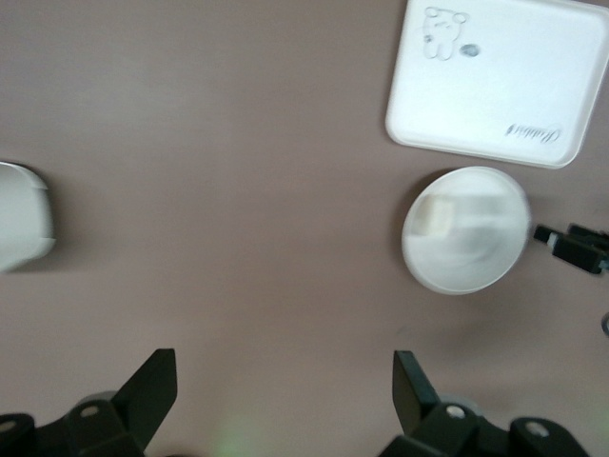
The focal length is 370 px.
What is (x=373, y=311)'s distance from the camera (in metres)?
0.608

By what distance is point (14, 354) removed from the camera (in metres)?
0.568

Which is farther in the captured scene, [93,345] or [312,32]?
[93,345]

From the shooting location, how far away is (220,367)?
607mm

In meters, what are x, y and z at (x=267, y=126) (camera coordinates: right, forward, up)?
(-0.055, 0.516, 0.149)

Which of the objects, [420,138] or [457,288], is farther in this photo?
[457,288]

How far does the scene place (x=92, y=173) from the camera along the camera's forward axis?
510mm

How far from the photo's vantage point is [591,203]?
0.596 m

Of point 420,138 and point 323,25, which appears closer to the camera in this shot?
point 323,25

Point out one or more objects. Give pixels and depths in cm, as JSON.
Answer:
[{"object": "plate", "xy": [475, 239], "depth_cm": 59.0}]

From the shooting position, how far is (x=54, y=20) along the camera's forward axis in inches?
18.04

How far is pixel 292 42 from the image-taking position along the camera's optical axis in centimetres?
49.1

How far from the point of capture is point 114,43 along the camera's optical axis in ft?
1.546

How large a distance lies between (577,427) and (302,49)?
0.856 meters

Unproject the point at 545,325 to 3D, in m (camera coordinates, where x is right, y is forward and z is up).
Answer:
(0.423, 0.649, -0.164)

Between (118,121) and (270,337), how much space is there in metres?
0.391

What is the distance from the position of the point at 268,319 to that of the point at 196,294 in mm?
120

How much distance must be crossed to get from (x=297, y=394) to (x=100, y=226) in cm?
41.7
